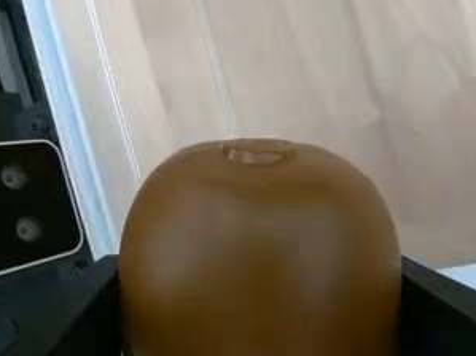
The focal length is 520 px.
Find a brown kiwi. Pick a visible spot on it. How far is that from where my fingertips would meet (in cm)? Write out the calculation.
Where the fingertips would meet: pixel (253, 277), depth ~ 10.9 cm
Brown kiwi: pixel (257, 288), depth ~ 8.3 cm
Ahead = object depth - fingertip depth = 8.3 - 10.9 = -2.6 cm
Right of the fingertips ~ -0.2 cm
Down from the fingertips ~ -0.3 cm
Straight-line distance = sqrt(ahead**2 + right**2 + down**2) = sqrt((-2.6)**2 + (-0.2)**2 + (-0.3)**2) = 2.6 cm
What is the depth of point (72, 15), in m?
0.130
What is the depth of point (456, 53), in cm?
12.9
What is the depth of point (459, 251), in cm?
13.4
